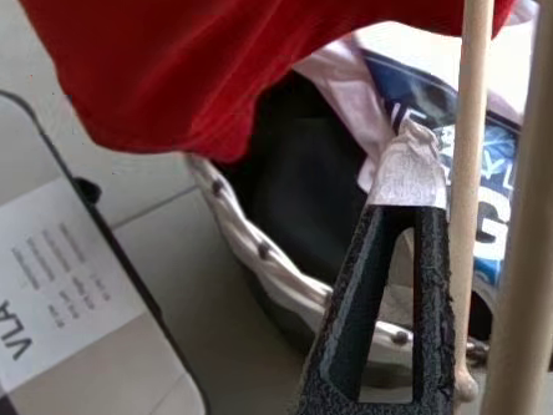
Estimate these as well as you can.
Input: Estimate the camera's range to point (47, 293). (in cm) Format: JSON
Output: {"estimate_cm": 51.2}
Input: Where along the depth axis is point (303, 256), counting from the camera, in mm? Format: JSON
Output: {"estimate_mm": 470}
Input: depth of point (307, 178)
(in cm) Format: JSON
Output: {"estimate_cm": 49.2}
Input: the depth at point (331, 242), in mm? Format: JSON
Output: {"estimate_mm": 476}
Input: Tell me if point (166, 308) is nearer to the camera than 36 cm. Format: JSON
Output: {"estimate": false}
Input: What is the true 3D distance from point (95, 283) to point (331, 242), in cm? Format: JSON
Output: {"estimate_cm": 14.8}
